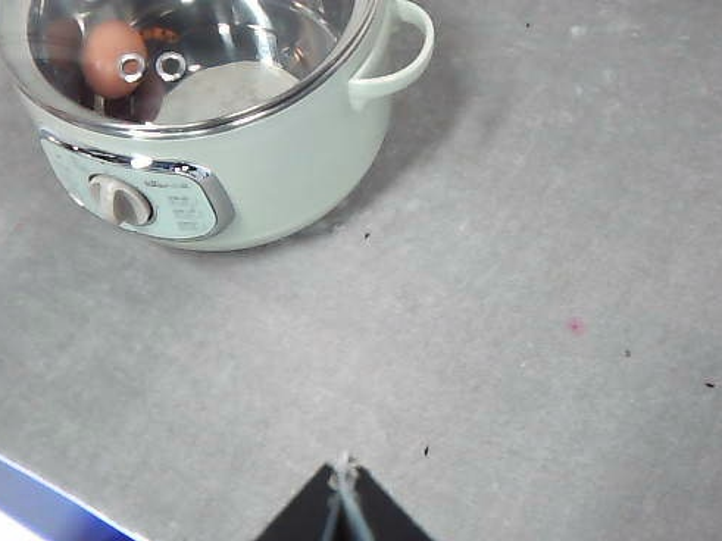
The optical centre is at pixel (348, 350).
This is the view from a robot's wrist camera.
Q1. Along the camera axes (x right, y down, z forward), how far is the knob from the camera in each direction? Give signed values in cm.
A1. (-13.6, -8.8, 40.0)

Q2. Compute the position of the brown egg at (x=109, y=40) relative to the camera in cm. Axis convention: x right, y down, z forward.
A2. (-16.0, -20.8, 44.7)

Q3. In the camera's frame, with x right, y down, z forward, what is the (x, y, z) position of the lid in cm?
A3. (-15.3, -19.1, 44.7)

